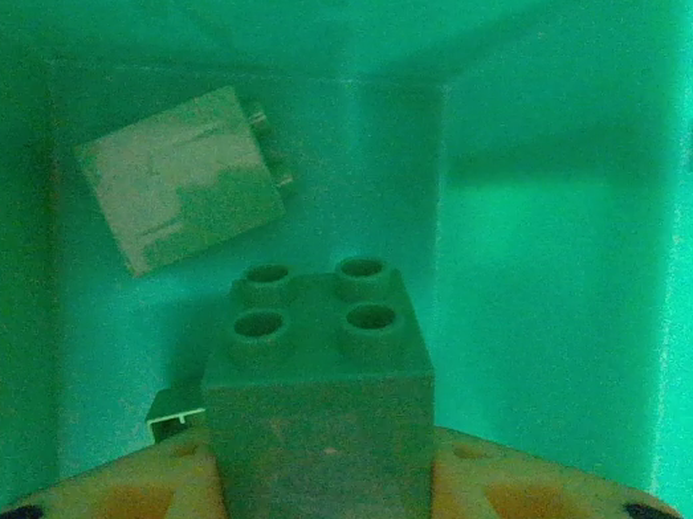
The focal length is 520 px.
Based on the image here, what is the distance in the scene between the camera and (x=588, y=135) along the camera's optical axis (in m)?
0.090

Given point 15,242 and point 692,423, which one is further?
point 15,242

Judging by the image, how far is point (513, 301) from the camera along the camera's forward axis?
0.112m

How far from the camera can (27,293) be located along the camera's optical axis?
0.366ft

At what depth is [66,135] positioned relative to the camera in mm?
121

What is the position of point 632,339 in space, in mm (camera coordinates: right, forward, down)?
(45, 83, 13)

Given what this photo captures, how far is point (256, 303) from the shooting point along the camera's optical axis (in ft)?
0.278

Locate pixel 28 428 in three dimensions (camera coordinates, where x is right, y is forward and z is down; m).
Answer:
(-0.072, 0.113, 0.038)

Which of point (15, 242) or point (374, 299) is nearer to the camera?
point (374, 299)

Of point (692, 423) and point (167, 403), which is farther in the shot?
point (167, 403)

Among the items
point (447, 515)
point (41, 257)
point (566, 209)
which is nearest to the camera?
point (447, 515)

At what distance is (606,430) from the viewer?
8.8cm

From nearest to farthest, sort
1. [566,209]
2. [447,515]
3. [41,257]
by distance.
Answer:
[447,515], [566,209], [41,257]

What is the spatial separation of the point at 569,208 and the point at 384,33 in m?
0.051

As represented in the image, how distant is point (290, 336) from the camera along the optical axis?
73mm

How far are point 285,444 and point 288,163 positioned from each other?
0.078 metres

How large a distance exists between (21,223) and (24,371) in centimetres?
3.3

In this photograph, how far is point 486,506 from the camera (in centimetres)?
6.3

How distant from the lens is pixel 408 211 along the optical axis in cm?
13.9

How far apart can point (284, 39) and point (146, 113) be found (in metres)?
0.040

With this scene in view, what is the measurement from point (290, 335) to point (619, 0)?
7.3cm

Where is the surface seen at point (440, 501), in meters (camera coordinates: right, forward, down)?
(0.013, 0.073, 0.034)

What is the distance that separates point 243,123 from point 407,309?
0.060 metres
